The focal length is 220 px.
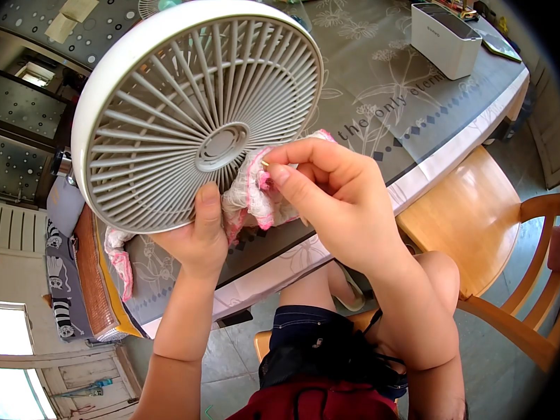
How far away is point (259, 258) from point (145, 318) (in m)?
0.288

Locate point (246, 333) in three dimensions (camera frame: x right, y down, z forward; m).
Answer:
(-0.171, 0.682, 1.043)

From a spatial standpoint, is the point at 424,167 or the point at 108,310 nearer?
the point at 424,167

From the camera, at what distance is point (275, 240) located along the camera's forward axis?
10.72 inches

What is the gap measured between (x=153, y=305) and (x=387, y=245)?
0.397 m

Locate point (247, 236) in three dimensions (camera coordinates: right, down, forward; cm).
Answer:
(-4.3, 3.5, 28.2)

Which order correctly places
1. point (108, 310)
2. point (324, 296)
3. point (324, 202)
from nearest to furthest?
point (324, 202), point (324, 296), point (108, 310)

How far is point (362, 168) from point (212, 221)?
11.5 centimetres

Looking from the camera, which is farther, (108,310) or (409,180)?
(108,310)

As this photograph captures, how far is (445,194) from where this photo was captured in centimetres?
47.8

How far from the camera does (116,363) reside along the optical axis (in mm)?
1340

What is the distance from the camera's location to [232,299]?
0.901 feet

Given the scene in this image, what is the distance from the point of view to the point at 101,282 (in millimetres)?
1021

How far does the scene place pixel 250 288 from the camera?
271 mm

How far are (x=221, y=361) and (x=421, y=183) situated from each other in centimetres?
139.1

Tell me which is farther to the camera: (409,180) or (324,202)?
(409,180)

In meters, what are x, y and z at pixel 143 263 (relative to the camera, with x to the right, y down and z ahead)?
(-0.264, 0.104, 0.349)

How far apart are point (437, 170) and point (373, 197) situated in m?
0.169

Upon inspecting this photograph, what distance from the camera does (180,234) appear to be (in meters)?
0.170

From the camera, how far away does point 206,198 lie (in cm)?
14.8

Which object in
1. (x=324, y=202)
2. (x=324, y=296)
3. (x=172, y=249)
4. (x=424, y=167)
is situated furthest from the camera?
(x=324, y=296)

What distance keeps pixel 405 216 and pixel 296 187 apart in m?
0.506

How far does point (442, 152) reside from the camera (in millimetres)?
211
